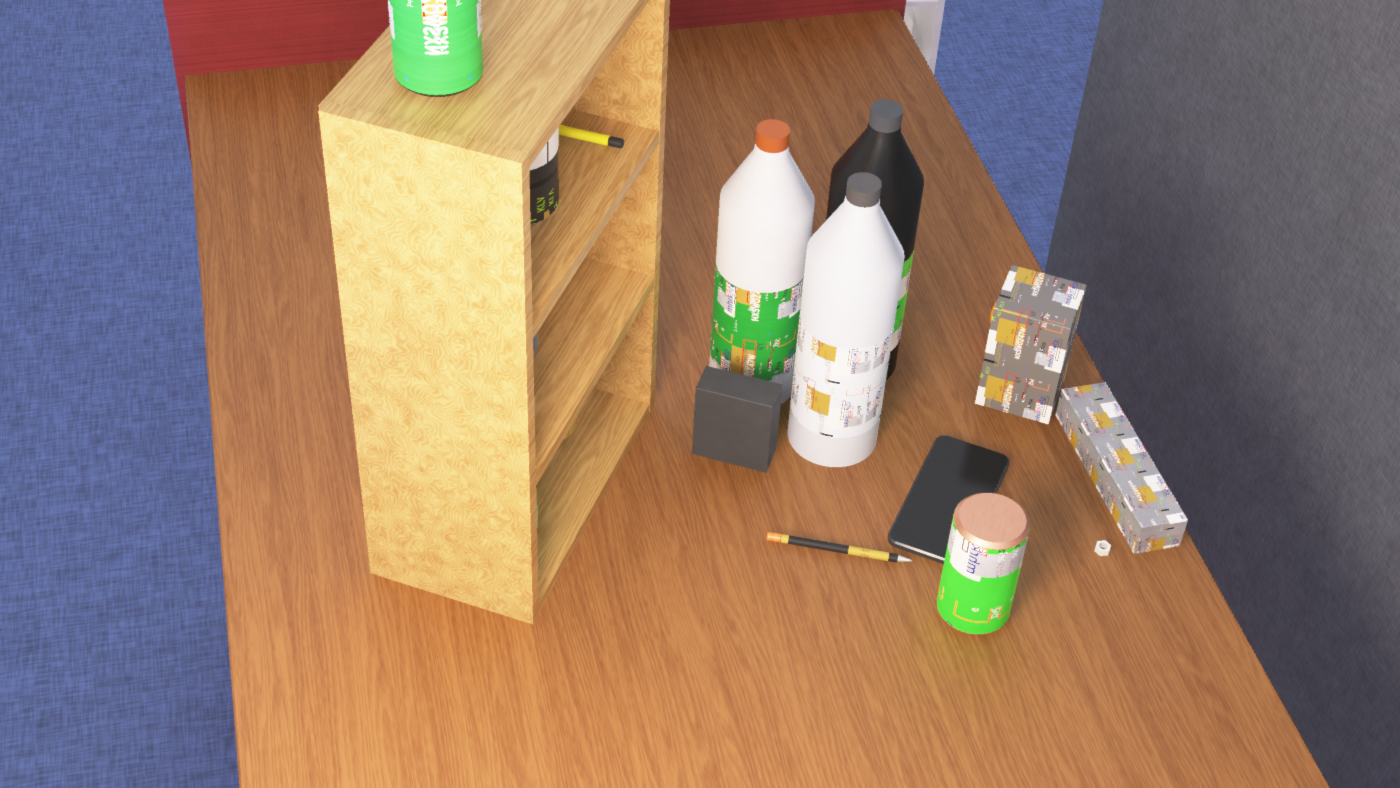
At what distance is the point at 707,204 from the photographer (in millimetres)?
2153

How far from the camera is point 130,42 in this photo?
13.102ft

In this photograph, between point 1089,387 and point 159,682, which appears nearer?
point 1089,387

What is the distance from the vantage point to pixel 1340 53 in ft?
6.587

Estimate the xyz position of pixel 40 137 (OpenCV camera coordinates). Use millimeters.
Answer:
(-1281, -498, 3747)

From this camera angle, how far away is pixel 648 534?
179.2cm

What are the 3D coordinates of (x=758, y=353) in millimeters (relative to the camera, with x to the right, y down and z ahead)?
(56, -39, 1864)

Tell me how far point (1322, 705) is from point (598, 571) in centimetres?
95.5

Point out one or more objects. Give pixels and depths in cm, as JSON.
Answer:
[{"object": "bottle", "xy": [761, 261], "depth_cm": 178.4}]

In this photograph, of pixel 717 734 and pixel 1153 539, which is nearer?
pixel 717 734

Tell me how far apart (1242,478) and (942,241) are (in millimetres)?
525

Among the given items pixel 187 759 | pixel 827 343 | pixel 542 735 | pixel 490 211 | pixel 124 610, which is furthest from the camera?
pixel 124 610

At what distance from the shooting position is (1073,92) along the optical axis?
13.162 feet

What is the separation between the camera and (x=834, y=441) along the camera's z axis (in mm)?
1842

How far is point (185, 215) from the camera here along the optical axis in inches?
141.51

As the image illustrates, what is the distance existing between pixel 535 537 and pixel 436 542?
9.7 cm

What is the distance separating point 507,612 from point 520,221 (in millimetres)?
450

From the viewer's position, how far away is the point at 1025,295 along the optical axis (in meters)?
1.866
